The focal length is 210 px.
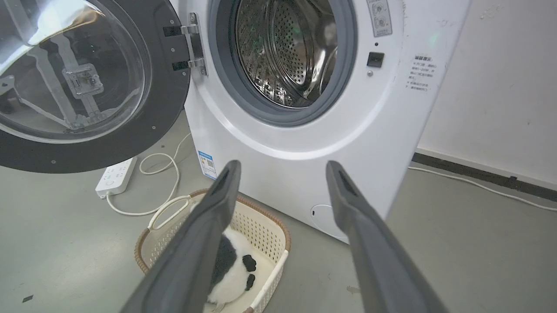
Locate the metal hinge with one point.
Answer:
[194, 43]

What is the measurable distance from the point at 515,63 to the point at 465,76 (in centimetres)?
12.2

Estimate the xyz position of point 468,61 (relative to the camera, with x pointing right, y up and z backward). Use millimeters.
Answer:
(594, 287, -641)

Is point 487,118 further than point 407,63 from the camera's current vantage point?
Yes

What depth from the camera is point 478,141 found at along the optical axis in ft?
2.39

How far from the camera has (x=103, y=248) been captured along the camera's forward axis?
1.934ft

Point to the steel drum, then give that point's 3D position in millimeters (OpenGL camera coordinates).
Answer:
(283,52), at (19, 359, -754)

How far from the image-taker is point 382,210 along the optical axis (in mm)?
445

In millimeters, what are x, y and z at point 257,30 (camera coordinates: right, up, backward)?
(-57, 350, -600)

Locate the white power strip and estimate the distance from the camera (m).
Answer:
(115, 176), 0.811 m

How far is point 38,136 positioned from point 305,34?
0.73m

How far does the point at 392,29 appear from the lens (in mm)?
301

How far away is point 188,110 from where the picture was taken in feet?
2.10

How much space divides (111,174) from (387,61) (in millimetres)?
984

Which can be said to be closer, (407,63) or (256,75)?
(407,63)

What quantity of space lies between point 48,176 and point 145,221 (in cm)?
59.9

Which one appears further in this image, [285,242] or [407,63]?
[285,242]

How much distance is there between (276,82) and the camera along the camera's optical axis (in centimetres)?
76.1

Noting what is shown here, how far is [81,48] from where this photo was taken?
376mm

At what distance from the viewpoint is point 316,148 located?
1.551ft
